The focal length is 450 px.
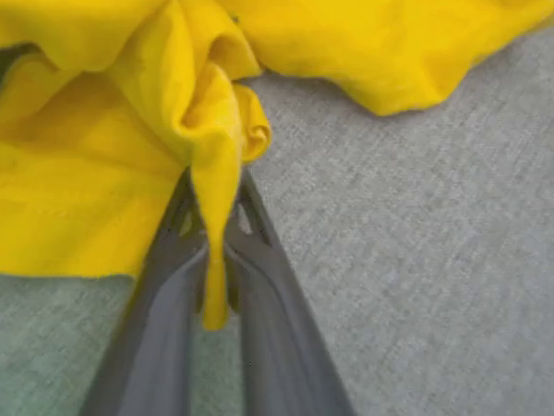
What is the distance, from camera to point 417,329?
113 mm

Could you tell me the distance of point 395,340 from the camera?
4.37 inches

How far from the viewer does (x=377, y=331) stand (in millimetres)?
109

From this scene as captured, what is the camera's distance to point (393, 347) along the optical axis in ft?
0.363
